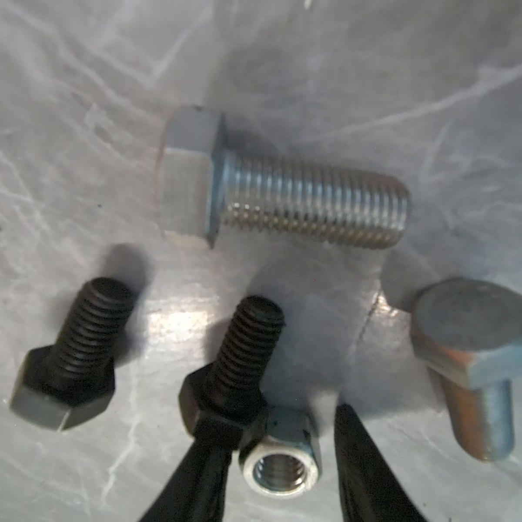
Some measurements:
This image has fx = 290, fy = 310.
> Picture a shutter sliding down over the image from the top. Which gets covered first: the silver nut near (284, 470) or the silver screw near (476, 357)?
the silver screw
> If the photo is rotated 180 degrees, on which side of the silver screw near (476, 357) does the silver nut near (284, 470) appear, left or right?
right
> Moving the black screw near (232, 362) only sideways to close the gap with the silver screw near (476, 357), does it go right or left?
right
